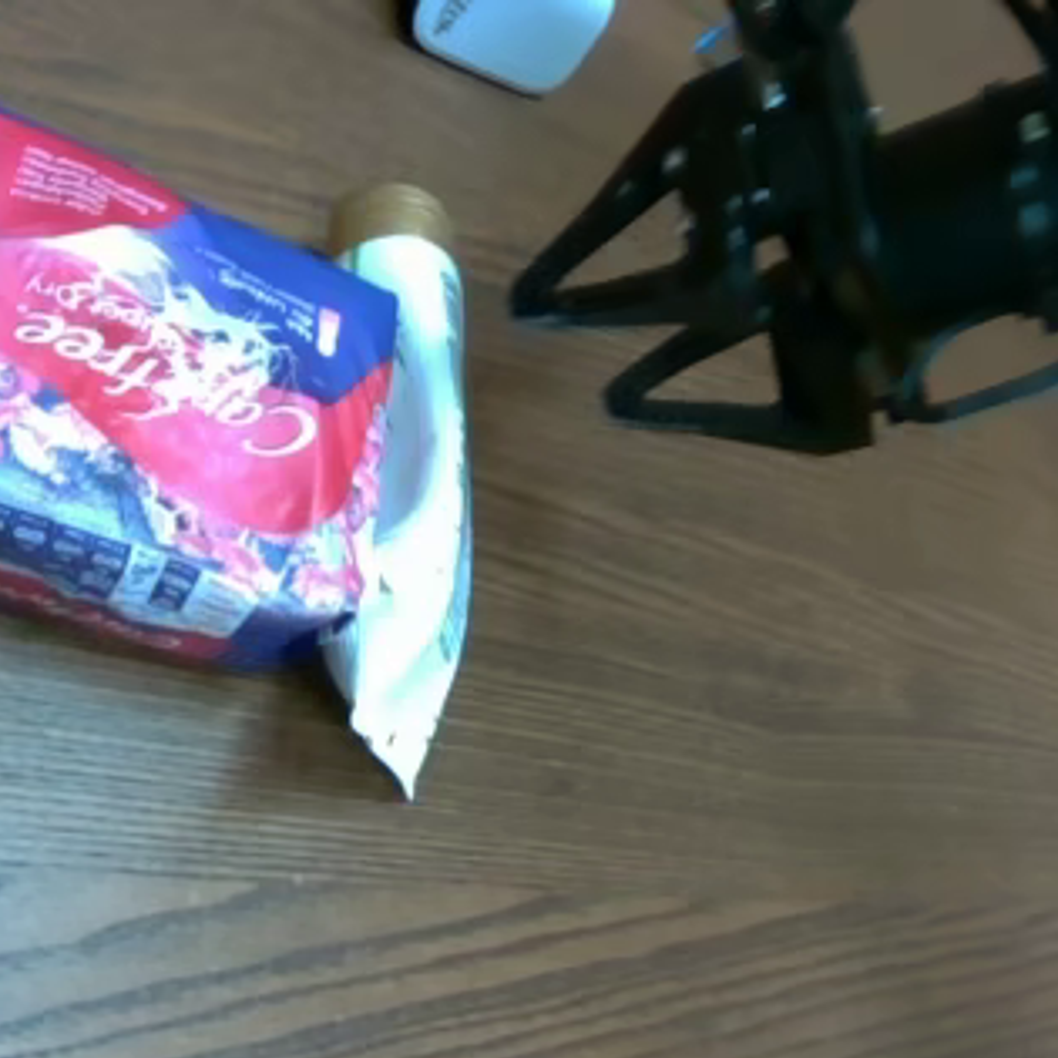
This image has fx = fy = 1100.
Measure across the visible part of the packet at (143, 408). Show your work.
Physical size ≈ 12.3 cm
Edge pixels: (69, 620), (212, 212)
Apparent size = √((212 − 69)² + (620 − 212)²) = 432 px
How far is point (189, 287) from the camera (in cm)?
30.2
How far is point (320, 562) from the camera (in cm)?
29.8
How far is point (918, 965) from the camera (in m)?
0.47
